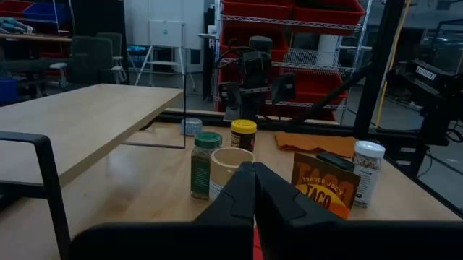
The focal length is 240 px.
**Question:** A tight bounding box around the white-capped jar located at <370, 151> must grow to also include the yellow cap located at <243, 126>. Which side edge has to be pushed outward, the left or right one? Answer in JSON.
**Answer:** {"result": "left"}

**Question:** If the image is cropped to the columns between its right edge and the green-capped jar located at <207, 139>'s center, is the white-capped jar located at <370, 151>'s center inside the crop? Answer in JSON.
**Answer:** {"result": "yes"}

